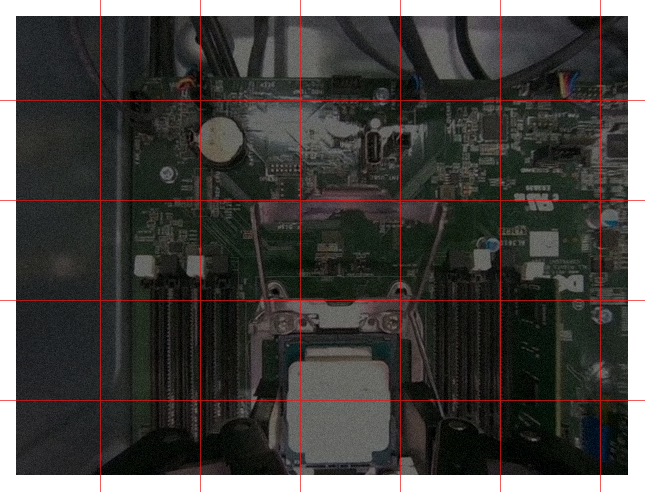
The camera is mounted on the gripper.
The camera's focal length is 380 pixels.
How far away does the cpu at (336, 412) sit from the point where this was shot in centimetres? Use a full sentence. The camera sees the cpu at (336, 412) at a depth of 15.9 cm.
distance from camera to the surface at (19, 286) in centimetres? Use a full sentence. Measured from the camera, the surface at (19, 286) is 10.7 cm away.
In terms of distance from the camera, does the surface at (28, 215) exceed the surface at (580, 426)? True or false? false
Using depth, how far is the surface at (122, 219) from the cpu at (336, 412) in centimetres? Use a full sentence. In the real scene, the surface at (122, 219) and the cpu at (336, 412) are separated by 12.4 cm, point to point.
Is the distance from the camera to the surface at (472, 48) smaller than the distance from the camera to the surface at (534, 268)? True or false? false
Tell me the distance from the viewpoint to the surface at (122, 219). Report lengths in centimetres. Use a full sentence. Relative to the camera, the surface at (122, 219) sits at a depth of 16.4 cm.
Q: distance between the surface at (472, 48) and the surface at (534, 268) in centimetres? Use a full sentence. From the surface at (472, 48) to the surface at (534, 268) it is 10.6 cm.
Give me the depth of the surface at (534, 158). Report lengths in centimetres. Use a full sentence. In camera coordinates, the surface at (534, 158) has a depth of 17.2 cm.
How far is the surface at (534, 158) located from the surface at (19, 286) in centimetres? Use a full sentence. The surface at (19, 286) lies at a distance from the surface at (534, 158) of about 20.3 cm.
